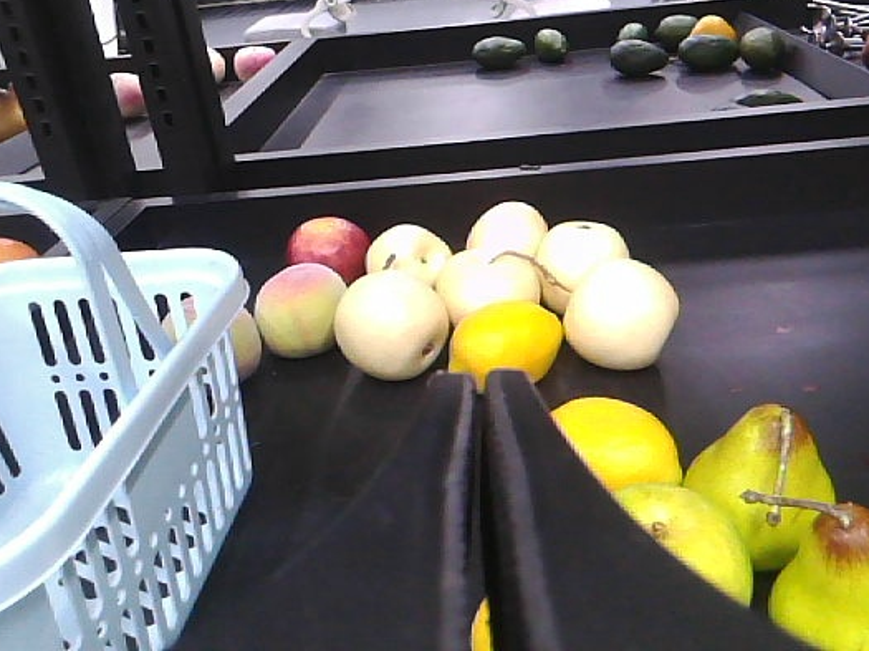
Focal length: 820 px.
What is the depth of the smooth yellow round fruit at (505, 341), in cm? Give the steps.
Actual size ≈ 8.1 cm
Edges: (450, 347), (561, 337)
Size in the image = √((561 - 450)² + (347 - 337)²) = 111 px
Depth = focal length · actual size / size in the image = 820 · 8.1 / 111 = 59.8 cm
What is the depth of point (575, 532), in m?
0.076
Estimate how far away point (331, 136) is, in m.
1.233
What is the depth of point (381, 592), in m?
0.065
